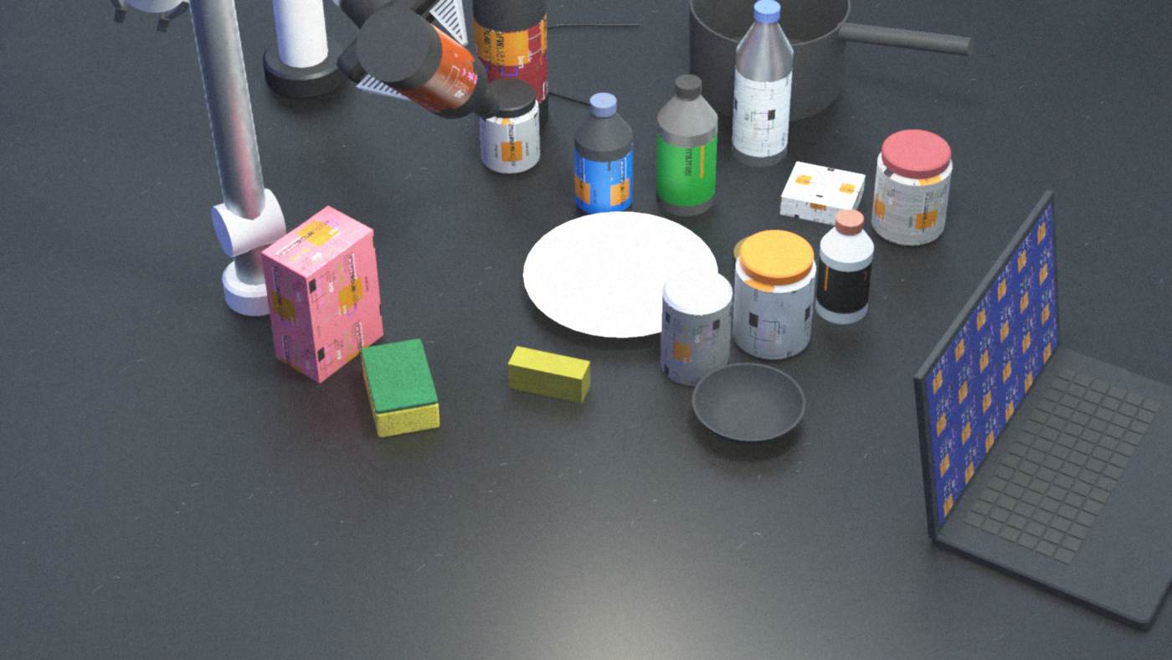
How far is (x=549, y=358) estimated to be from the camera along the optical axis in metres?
2.236

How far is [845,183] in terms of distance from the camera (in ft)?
8.101

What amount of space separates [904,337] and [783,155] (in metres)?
0.344

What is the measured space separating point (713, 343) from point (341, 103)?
0.691 metres

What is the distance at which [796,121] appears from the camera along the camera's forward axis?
8.562 ft

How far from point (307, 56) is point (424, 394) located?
0.637 metres

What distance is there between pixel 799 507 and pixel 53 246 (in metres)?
0.939

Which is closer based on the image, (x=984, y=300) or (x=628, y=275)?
(x=984, y=300)

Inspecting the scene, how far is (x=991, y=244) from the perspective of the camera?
7.959 ft

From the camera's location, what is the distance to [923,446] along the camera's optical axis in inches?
78.80

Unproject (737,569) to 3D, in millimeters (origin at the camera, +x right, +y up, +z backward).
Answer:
(148, -235, -2055)

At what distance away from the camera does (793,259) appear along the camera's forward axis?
7.286ft

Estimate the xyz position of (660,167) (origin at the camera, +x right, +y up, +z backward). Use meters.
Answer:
(0.087, 0.190, -2.445)

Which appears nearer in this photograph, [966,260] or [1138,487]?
[1138,487]

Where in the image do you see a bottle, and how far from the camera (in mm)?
(762, 90), 2466 mm

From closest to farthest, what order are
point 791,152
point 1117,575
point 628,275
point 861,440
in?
point 1117,575 → point 861,440 → point 628,275 → point 791,152

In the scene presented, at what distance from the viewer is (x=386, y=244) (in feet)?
7.997

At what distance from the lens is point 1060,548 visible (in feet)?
6.743

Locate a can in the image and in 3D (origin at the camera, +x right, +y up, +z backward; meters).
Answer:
(695, 324), at (0.114, 0.006, -2.188)
